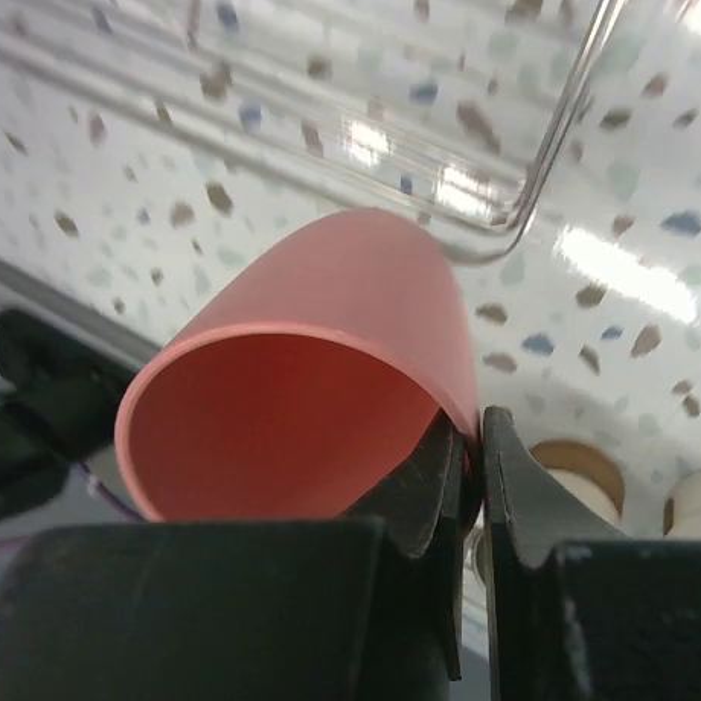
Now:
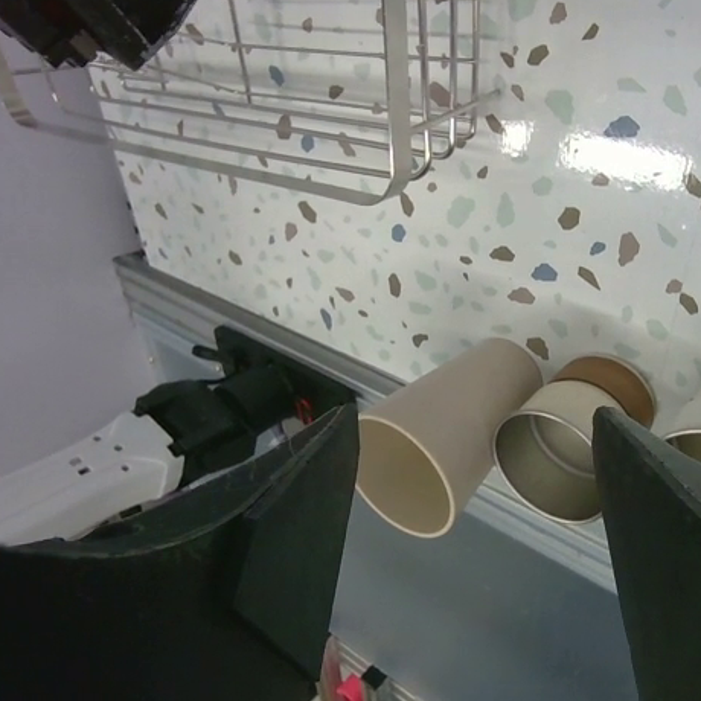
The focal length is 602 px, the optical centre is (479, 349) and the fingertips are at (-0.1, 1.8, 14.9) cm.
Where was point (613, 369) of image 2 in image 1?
[590, 456]
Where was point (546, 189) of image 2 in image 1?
[572, 260]
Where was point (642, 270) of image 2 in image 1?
[654, 365]
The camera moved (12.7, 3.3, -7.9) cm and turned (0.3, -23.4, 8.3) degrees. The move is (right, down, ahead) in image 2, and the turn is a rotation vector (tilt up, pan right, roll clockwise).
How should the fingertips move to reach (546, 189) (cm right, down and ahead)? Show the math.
Same point in image 1: (572, 260)
Lens distortion: small
With the camera's turn undone = (572, 260) rotated by (-0.3, 23.4, -8.3) degrees = (839, 215)
Parallax in x = 839 - 546 = 293 px
Pixels from centre = 839 - 479 = 360 px
Depth = (focal length * move right - pixels from centre * move ahead) / parallax = (602 * 12.7 - 360 * (-7.9)) / 293 = (7645.4 - (-2844)) / 293 = 10489.4 / 293 = 35.8 cm
Right of the camera = (x - centre x) * depth / focal length = (546 - 479) * 35.8 / 602 = 4.0 cm
Down from the camera = (y - centre y) * depth / focal length = (189 - 349) * 35.8 / 602 = -9.5 cm
Offset = (right, down, depth) - fingertips = (4.0, -9.5, 35.8) - (-0.1, 1.8, 14.9) = (4.1, -11.3, 20.9) cm
Would closing now pinch that exact spot? no
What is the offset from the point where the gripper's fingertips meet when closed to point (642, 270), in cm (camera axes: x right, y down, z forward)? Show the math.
Same point in image 1: (654, 365)
Lens distortion: small
With the camera's turn undone = (654, 365) rotated by (-0.3, 23.4, -8.3) degrees = (977, 320)
Parallax in x = 977 - 642 = 335 px
Pixels from centre = 977 - 479 = 498 px
Depth = (focal length * move right - pixels from centre * move ahead) / parallax = (602 * 12.7 - 498 * (-7.9)) / 335 = (7645.4 - (-3934.2)) / 335 = 11579.6 / 335 = 34.6 cm
Right of the camera = (x - centre x) * depth / focal length = (642 - 479) * 34.6 / 602 = 9.4 cm
Down from the camera = (y - centre y) * depth / focal length = (270 - 349) * 34.6 / 602 = -4.5 cm
Offset = (right, down, depth) - fingertips = (9.4, -4.5, 34.6) - (-0.1, 1.8, 14.9) = (9.5, -6.3, 19.7) cm
Would closing now pinch that exact spot? no
